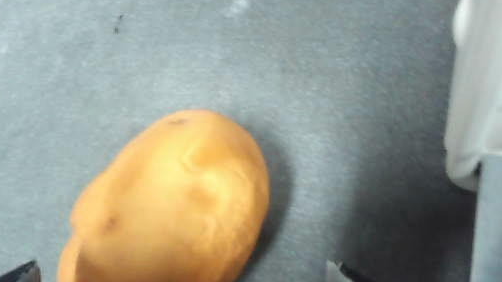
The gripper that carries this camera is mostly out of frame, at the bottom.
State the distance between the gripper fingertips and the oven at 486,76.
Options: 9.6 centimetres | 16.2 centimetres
9.6 centimetres
